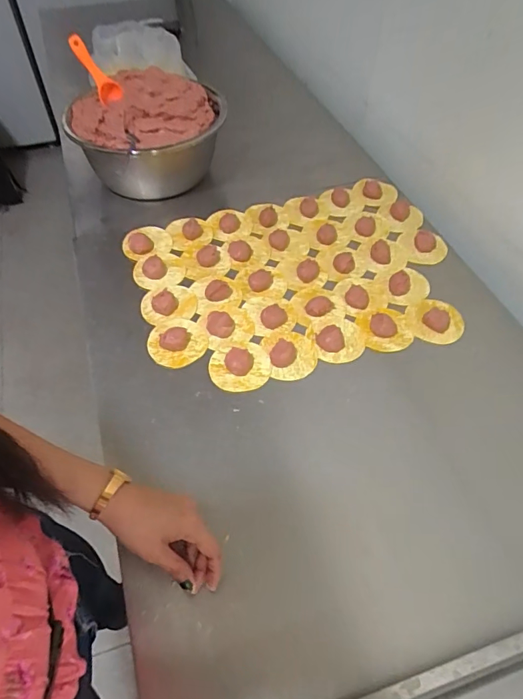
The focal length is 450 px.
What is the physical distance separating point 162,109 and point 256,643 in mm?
830

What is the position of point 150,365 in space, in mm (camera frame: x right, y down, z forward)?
(-156, 23, 625)

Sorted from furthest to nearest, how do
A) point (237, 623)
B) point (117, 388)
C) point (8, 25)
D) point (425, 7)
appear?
point (8, 25) > point (425, 7) > point (117, 388) > point (237, 623)

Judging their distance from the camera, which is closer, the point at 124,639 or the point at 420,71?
the point at 420,71

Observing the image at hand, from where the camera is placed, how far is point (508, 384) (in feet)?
2.007

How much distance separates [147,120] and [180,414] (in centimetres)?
51.7

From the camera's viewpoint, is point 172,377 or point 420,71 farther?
point 420,71

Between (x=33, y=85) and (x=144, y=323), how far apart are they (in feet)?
7.495

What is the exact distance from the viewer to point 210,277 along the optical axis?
0.723m

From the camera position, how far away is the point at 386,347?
0.650 m

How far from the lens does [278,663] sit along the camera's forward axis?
424 mm

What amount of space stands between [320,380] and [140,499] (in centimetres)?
29.5

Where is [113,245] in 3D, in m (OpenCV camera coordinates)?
(-0.255, -0.179, 0.776)

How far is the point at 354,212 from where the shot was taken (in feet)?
2.708

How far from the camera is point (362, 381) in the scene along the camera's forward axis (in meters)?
0.621

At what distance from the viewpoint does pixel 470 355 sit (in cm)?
64.0

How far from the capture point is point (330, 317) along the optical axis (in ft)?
2.225

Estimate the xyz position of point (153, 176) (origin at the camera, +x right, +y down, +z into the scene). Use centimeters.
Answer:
(-20.1, -31.9, 84.4)

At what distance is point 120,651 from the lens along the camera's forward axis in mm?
1058

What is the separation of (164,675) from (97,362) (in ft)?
1.279

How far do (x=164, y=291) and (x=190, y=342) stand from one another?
97 mm

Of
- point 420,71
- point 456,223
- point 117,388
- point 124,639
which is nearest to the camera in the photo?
point 117,388
